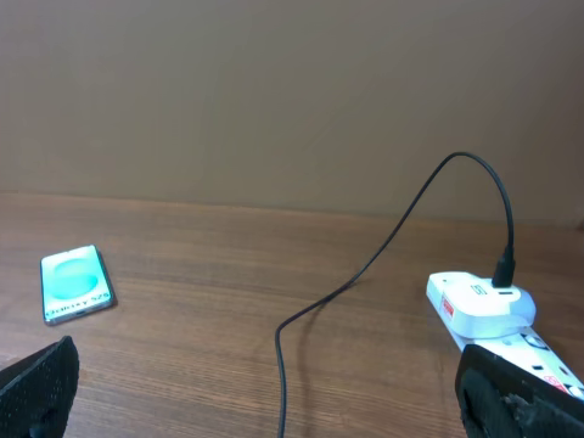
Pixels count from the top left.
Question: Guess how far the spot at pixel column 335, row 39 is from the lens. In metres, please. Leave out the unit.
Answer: 0.53

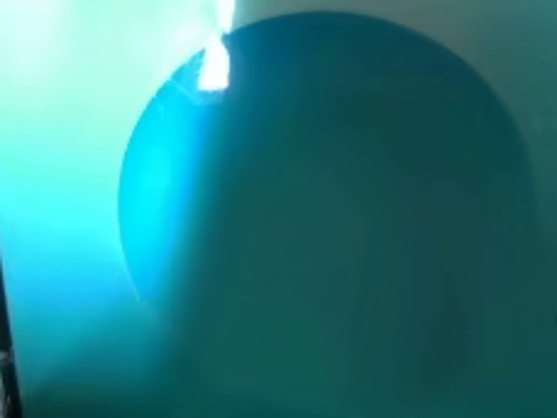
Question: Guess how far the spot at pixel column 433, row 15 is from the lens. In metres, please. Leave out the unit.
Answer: 0.07

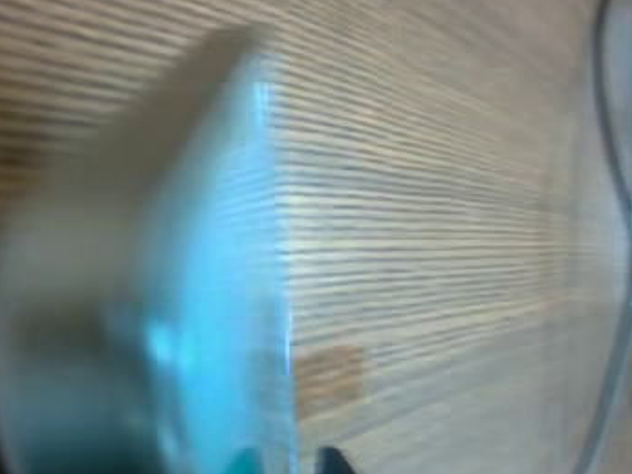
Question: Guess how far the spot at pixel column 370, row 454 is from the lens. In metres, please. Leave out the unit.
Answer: 0.17

